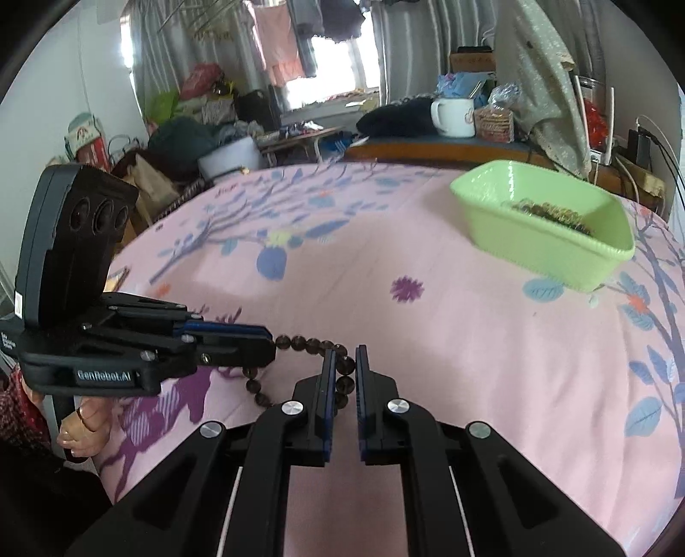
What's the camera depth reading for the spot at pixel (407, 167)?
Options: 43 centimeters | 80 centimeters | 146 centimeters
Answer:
43 centimeters
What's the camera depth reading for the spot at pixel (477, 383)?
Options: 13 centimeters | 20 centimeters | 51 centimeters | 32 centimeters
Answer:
13 centimeters
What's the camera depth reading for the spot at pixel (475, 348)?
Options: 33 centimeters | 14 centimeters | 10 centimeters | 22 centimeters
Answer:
14 centimeters
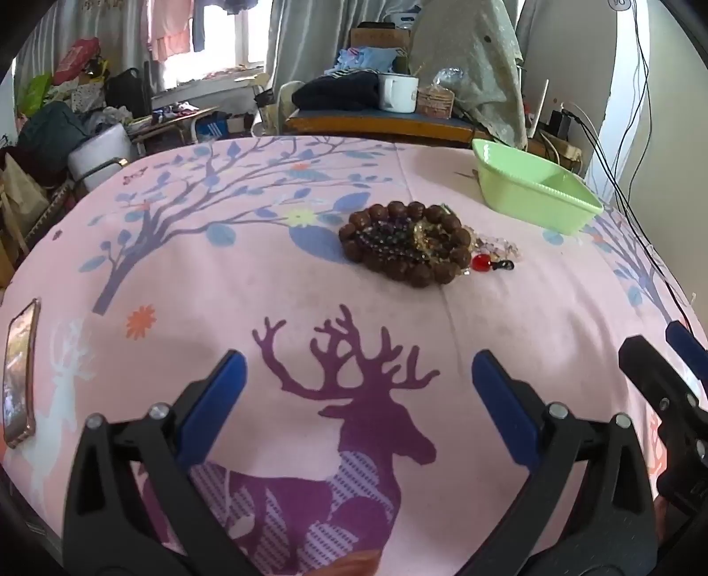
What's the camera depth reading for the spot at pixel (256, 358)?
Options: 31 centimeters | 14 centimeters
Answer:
14 centimeters
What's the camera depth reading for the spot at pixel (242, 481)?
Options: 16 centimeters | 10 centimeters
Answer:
10 centimeters
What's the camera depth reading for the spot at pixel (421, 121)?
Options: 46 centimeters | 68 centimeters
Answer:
46 centimeters
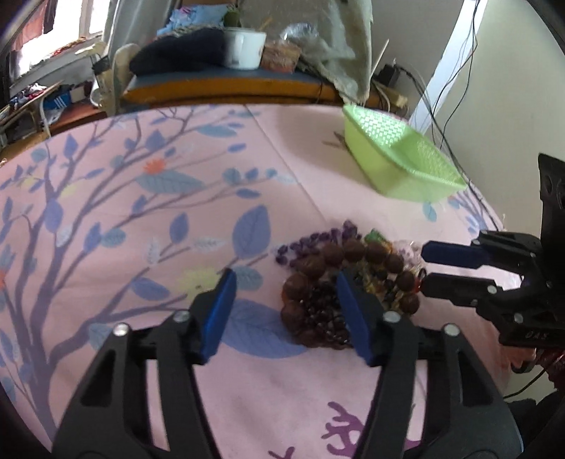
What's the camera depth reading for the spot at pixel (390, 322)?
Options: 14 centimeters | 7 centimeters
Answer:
7 centimeters
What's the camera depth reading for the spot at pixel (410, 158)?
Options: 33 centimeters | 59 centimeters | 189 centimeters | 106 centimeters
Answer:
33 centimeters
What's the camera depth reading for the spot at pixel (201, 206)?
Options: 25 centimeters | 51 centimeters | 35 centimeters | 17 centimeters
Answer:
17 centimeters
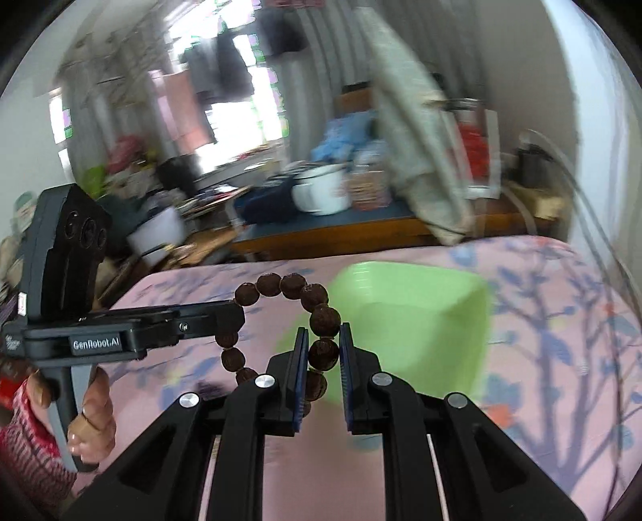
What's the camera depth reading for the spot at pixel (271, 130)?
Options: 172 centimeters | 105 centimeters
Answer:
172 centimeters
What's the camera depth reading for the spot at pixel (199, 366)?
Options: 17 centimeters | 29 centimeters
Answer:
29 centimeters
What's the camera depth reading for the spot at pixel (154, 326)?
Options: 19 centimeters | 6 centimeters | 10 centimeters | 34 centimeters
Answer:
10 centimeters
